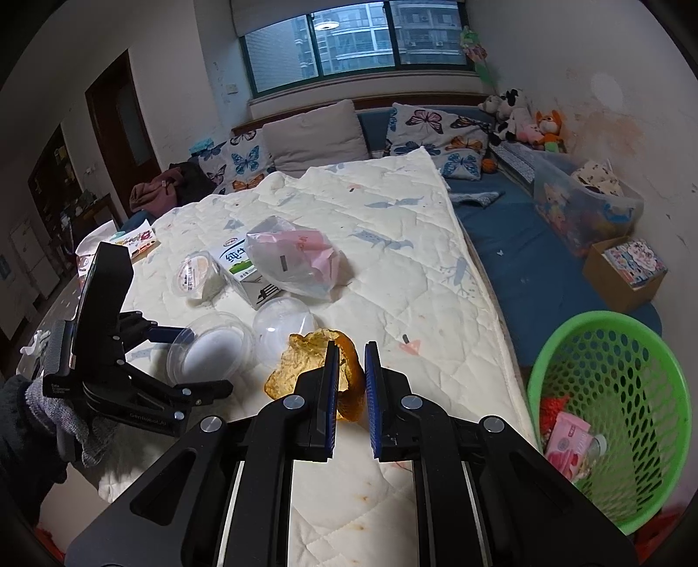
How far are point (143, 133) and point (333, 236) from each other?
A) 1.36 m
B) 2.52 m
=> B)
Say the depth of point (333, 236).
A) 3.42 m
B) 0.77 m
C) 0.37 m
D) 1.63 m
=> C)
Is point (276, 147) nearer to the camera than point (247, 101), or the other way round?
A) point (276, 147)
B) point (247, 101)
=> A)
Distance of point (247, 101) relative to point (276, 147)?
A) 1.07 m
B) 0.72 m
=> A)
From this vantage point, how far off is point (442, 356)?
A) 0.20 m
B) 0.09 m
=> A)
Check whether point (386, 133) lies at a greater depth than point (231, 197).
A) No
B) Yes
=> B)
Find the distance between point (143, 133) and the camera.
A) 4.09 m
B) 6.60 m
C) 1.57 m
D) 2.53 m
=> C)
